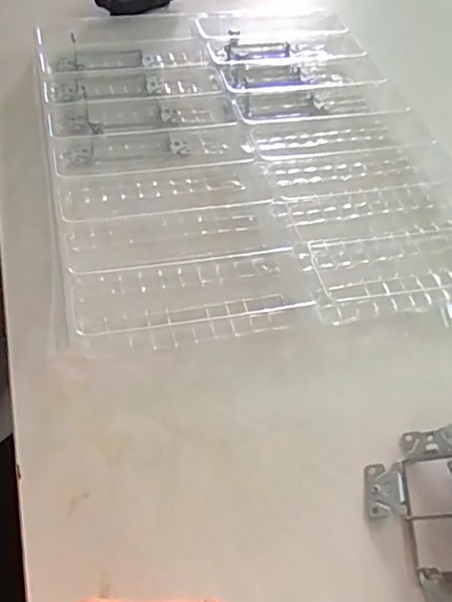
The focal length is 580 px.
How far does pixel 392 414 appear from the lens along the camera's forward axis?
0.375 metres

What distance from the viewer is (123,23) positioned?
63.1 centimetres

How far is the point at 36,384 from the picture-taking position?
36.6 centimetres

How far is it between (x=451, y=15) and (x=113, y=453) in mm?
744

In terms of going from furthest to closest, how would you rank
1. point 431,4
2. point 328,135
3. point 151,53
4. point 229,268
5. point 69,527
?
point 431,4 > point 151,53 > point 328,135 > point 229,268 > point 69,527

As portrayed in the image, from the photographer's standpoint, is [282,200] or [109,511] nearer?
[109,511]

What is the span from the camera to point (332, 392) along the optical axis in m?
0.381

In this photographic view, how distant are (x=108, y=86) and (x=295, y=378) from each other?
0.358 meters

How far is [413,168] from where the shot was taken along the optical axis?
539 millimetres

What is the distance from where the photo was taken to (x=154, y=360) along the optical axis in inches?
15.05

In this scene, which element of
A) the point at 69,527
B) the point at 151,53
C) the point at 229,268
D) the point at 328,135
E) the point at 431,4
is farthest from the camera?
the point at 431,4

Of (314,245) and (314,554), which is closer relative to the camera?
(314,554)

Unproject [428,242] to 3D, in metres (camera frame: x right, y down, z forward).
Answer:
(0.160, -0.046, 0.465)

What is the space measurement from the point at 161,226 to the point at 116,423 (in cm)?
16.6

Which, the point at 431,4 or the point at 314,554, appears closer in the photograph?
the point at 314,554

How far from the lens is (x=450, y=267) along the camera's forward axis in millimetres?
461

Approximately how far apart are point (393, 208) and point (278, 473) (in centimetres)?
26.6

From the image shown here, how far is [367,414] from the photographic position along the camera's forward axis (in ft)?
1.223

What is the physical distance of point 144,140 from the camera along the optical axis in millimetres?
515

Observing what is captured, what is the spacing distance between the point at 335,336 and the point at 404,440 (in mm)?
85

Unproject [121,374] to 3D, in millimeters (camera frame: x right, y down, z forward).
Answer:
(-68, 48, 375)

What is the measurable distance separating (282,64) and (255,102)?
0.070m

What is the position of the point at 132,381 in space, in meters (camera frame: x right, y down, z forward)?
(-0.060, 0.052, 0.371)
